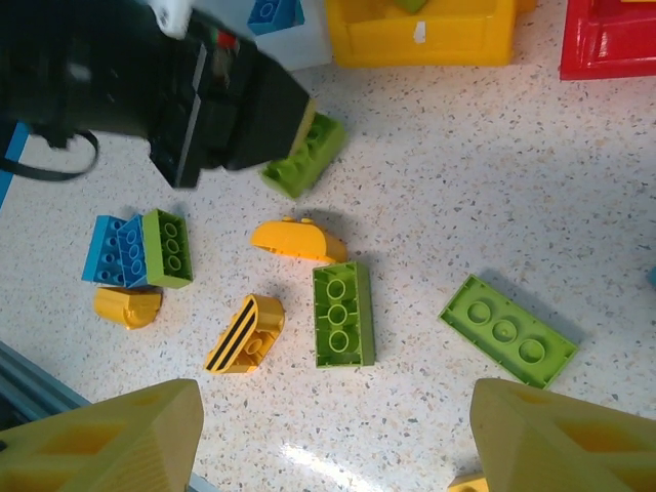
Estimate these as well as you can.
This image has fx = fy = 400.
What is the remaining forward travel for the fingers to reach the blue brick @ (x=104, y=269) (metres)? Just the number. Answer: 0.254
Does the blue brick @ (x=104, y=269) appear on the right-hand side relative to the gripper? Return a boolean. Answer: False
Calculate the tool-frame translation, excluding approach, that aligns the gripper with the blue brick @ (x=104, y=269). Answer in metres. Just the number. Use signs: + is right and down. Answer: [-0.211, 0.107]
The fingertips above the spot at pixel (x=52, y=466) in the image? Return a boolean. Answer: True
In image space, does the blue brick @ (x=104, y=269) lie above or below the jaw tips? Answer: Above
